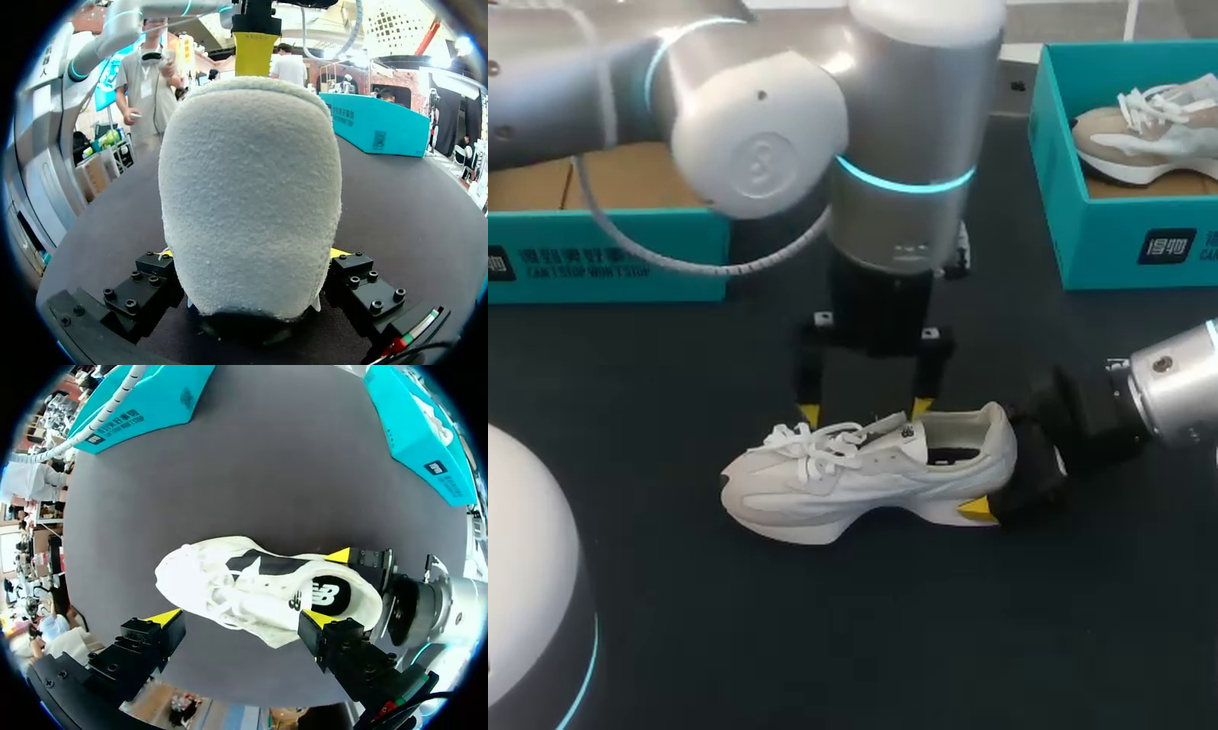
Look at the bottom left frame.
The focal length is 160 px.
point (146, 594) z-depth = 10.7 inches
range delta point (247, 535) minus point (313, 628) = 5.8 inches
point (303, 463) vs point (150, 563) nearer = point (303, 463)
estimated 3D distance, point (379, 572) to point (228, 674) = 14.2 inches
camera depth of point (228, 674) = 10.6 inches
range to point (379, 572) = 8.2 inches
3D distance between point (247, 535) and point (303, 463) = 5.6 inches
